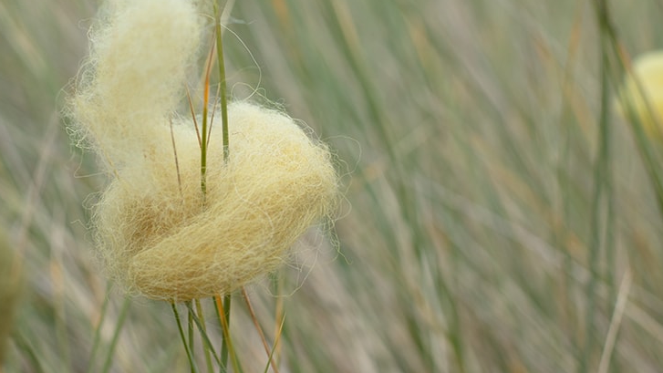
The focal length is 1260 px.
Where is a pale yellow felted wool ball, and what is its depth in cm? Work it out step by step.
Position in the image: (221, 220)
Edge pixels: (102, 259), (328, 153)
Size in the image = sqrt((328 - 102)**2 + (259 - 153)**2) = 250 px
True size ~ 6.9 cm
Depth = focal length * true size / size in the image = 1260 * 6.9 / 250 = 34.8 cm
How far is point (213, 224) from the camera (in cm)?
34.3
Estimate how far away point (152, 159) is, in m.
0.346
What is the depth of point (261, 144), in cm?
35.5
